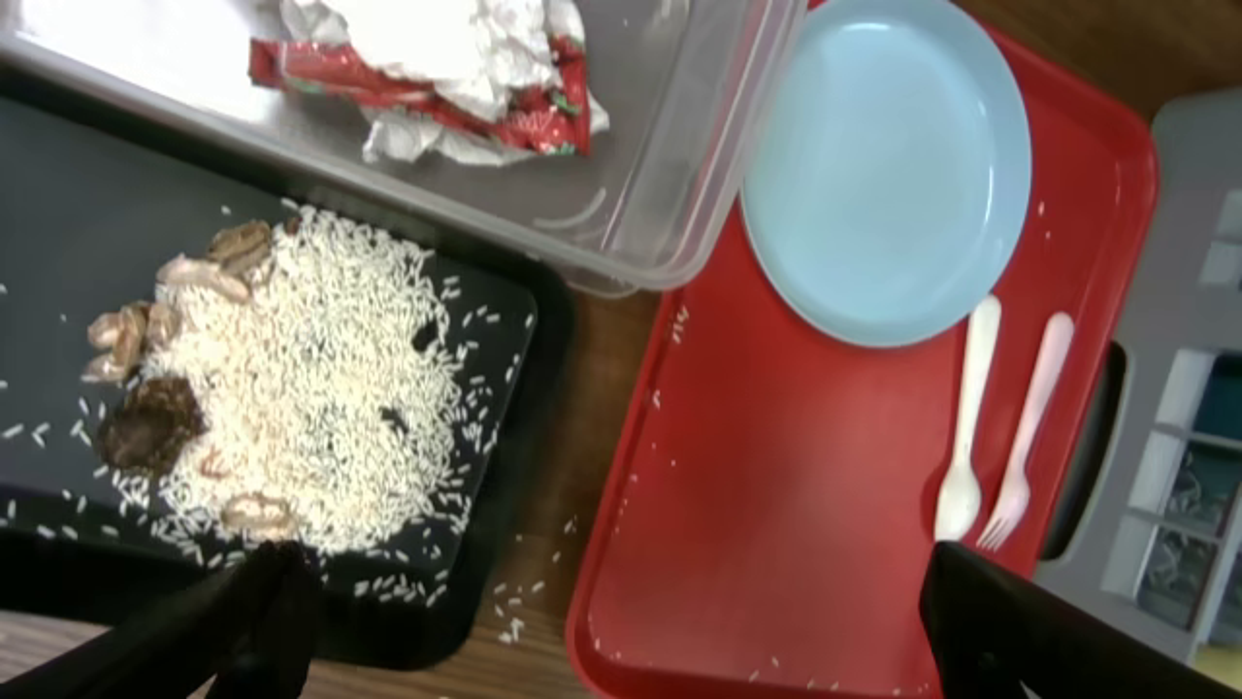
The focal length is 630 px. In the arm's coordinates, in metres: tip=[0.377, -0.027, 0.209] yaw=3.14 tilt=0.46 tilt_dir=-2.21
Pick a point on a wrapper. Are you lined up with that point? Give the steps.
Wrapper: at (455, 76)
Spot straight below the gripper: (494, 382)
Offset right in the image ≈ -0.017 m
Offset up in the image ≈ 0.128 m
Image right, in the arm's axes = (cos(yaw), sin(yaw)) = (cos(3.14), sin(3.14)) = (-1.000, 0.002)
Image up, in the arm's axes = (-sin(yaw), cos(yaw)) = (-0.002, -1.000)
Move = offset right * image right + offset up * image up = -0.017 * (-1.000, 0.002) + 0.128 * (-0.002, -1.000) = (0.017, -0.128) m
Goal = tip + move = (0.377, -0.027) + (0.017, -0.128) = (0.394, -0.155) m
Distance to move = sqrt(0.017^2 + (-0.128)^2) = 0.129 m
Lined up (within 0.02 m)? 0.129 >= 0.02, so no
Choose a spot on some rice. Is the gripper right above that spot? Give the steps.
Rice: at (311, 408)
Spot straight below the gripper: (494, 382)
Offset right in the image ≈ -0.080 m
Offset up in the image ≈ -0.009 m
Image right, in the arm's axes = (cos(yaw), sin(yaw)) = (cos(3.14), sin(3.14)) = (-1.000, 0.002)
Image up, in the arm's axes = (-sin(yaw), cos(yaw)) = (-0.002, -1.000)
Move = offset right * image right + offset up * image up = -0.080 * (-1.000, 0.002) + (-0.009) * (-0.002, -1.000) = (0.080, 0.009) m
Goal = tip + move = (0.377, -0.027) + (0.080, 0.009) = (0.457, -0.018) m
Distance to move = sqrt(0.080^2 + 0.009^2) = 0.081 m
Lined up (within 0.02 m)? 0.081 >= 0.02, so no
